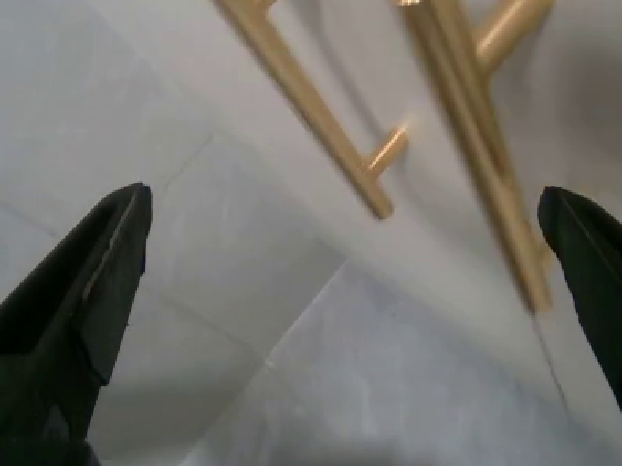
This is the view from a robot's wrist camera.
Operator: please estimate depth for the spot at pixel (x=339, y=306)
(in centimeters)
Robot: approx. 89.3 cm
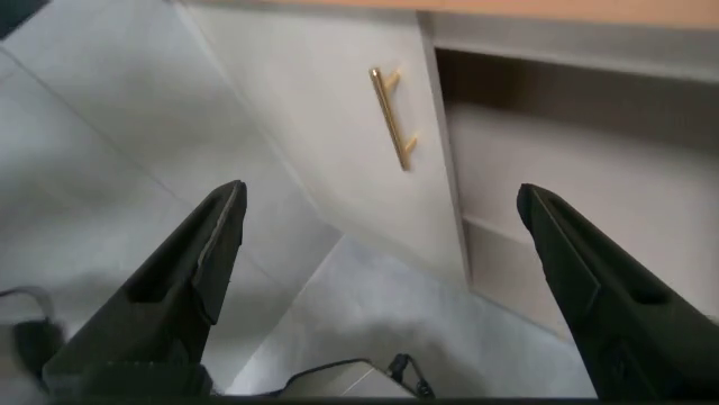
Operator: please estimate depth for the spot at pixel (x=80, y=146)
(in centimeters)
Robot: approx. 50.0 cm
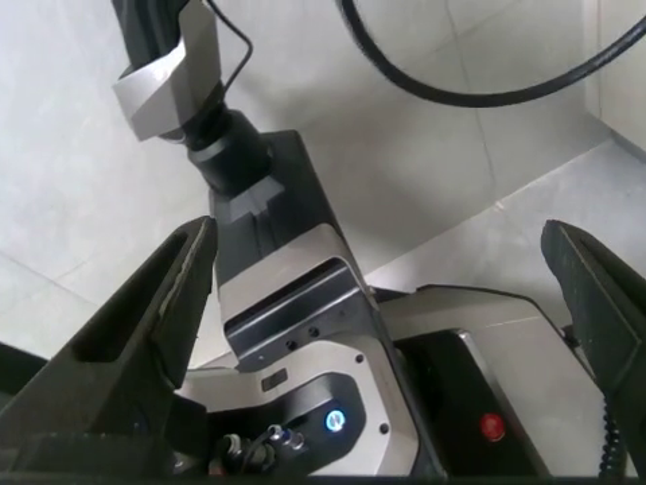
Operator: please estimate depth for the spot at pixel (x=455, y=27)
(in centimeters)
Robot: approx. 65.8 cm
